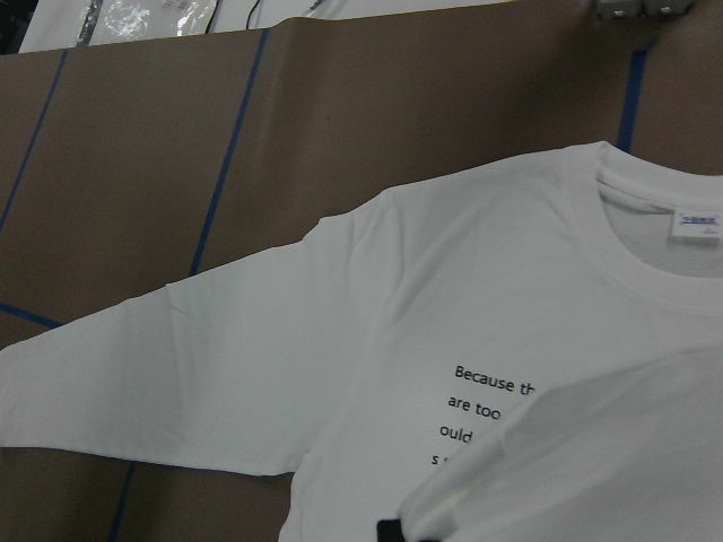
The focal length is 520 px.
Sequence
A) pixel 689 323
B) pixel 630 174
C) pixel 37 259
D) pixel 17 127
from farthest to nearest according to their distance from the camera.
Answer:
pixel 17 127, pixel 37 259, pixel 630 174, pixel 689 323

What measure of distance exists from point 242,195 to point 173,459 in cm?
27.1

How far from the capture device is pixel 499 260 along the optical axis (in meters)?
0.412

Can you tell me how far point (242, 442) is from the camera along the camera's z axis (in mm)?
470

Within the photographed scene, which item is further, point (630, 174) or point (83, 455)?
point (83, 455)

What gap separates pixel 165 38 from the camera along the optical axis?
0.694 metres

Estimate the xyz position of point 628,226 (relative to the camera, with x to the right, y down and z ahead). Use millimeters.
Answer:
(193, -31, 379)

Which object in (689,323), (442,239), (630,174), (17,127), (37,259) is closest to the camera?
(689,323)

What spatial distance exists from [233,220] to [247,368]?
16.0 centimetres

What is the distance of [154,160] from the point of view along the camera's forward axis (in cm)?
63.5

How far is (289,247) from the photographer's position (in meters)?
0.508

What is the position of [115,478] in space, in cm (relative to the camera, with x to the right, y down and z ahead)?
(-25.0, 21.2, 52.8)

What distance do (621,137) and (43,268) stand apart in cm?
68.1

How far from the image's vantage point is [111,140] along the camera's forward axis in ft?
2.250

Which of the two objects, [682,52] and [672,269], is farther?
[682,52]

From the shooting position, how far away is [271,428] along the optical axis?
461mm

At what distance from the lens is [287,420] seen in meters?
0.456

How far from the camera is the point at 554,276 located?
0.391m

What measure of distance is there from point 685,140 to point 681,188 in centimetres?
3.7

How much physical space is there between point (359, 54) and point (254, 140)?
14.4 cm

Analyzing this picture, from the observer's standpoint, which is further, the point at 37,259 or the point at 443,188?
the point at 37,259

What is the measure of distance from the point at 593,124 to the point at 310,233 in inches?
10.30

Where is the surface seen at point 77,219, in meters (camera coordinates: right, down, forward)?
(-0.369, -0.064, 0.674)
